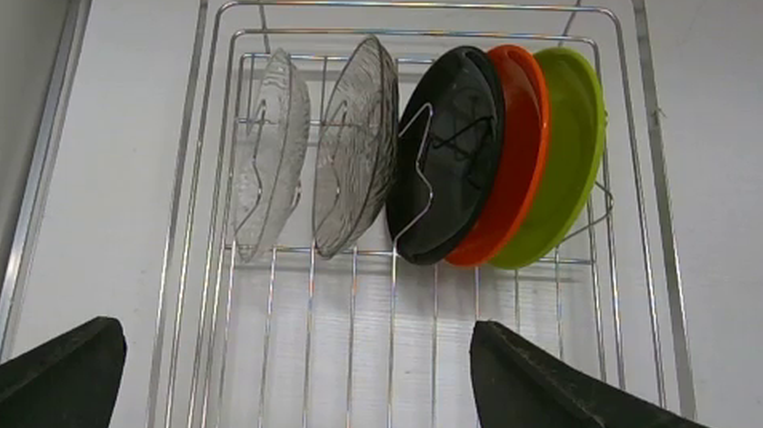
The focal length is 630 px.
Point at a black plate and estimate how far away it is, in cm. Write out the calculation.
Position in the image: (461, 85)
Edges: (428, 264), (466, 47)
Apparent span = sqrt((466 - 428)^2 + (264 - 47)^2) = 220 px
True span ≈ 14.4 cm
Distance from the camera = focal length * true span / apparent span = 630 * 14.4 / 220 = 41.2 cm
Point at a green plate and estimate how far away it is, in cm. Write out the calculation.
Position in the image: (575, 146)
Edges: (536, 259), (580, 54)
Apparent span = sqrt((580 - 536)^2 + (259 - 54)^2) = 210 px
True span ≈ 12.8 cm
Distance from the camera = focal length * true span / apparent span = 630 * 12.8 / 210 = 38.4 cm
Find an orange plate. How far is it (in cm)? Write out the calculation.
Position in the image: (525, 149)
Edges: (485, 263), (528, 51)
Apparent span = sqrt((528 - 485)^2 + (263 - 51)^2) = 216 px
True span ≈ 13.2 cm
Distance from the camera = focal length * true span / apparent span = 630 * 13.2 / 216 = 38.5 cm
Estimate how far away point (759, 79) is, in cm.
52.6
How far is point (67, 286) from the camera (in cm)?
49.7
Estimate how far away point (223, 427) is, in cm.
46.0
